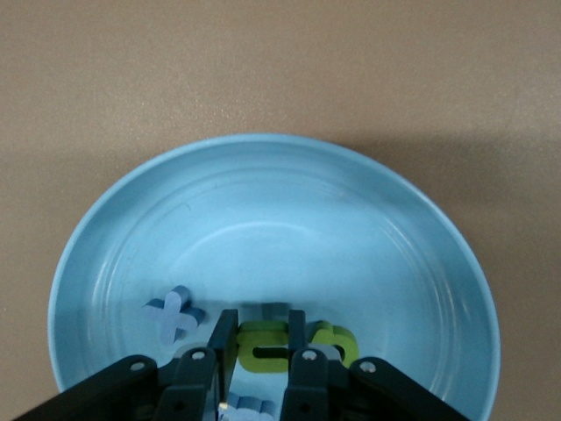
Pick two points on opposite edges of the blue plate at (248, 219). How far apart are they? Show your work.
Real size: about 17.7 cm
Edge pixels: (63, 254), (486, 284)
Apparent size = sqrt((486 - 63)^2 + (284 - 254)^2) = 424 px
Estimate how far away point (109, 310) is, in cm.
17.0
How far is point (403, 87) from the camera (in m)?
0.148
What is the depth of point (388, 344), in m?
0.166
